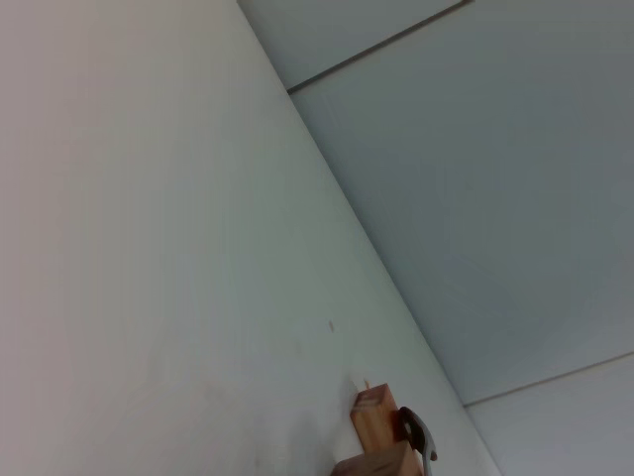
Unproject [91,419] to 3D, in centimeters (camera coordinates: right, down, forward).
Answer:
(-4.3, 3.5, 12.0)

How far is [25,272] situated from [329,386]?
0.164m

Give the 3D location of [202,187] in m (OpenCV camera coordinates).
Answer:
(-0.039, -0.019, 0.220)

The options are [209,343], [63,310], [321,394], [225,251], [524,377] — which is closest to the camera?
[63,310]

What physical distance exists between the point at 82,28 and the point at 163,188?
0.176ft

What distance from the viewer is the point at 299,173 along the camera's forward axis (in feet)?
1.252

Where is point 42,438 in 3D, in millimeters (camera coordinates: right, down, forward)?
(-47, 35, 107)

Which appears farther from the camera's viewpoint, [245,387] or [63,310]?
[245,387]

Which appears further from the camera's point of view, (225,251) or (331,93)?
(331,93)

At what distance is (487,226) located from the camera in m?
0.520

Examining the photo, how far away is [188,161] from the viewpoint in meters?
0.219

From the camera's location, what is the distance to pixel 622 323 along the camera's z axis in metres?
0.581

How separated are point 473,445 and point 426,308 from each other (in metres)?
0.150

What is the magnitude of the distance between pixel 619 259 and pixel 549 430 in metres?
0.240

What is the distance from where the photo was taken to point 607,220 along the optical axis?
1.690 ft

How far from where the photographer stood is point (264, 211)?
0.279 m

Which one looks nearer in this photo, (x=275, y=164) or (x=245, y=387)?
(x=245, y=387)

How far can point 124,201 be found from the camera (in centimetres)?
16.5

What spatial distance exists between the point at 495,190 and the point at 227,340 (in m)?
0.367

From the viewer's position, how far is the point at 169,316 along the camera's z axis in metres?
0.162

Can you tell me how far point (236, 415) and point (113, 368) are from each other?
52mm

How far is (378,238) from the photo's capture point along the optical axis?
532 millimetres

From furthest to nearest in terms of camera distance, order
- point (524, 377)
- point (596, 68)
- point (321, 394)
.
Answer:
point (524, 377), point (596, 68), point (321, 394)
